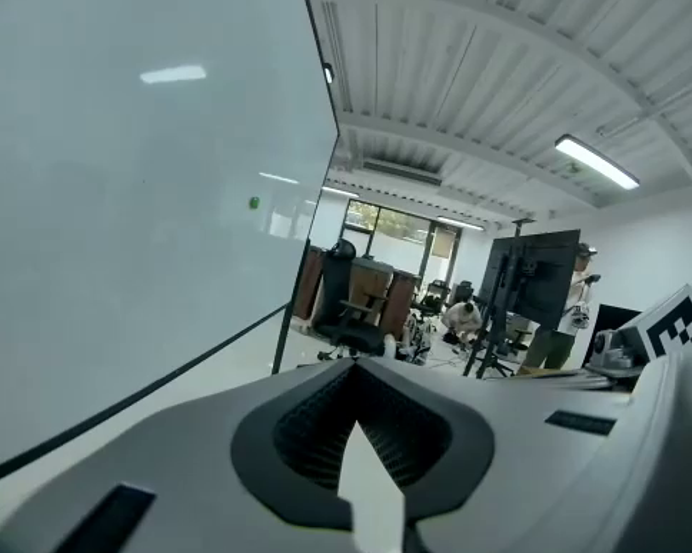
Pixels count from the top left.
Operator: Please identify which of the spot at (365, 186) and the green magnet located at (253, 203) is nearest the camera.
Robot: the green magnet located at (253, 203)
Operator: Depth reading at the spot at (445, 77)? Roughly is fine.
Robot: 1.4m
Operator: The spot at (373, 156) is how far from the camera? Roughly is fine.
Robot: 3.6m
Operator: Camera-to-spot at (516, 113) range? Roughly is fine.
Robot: 1.5m
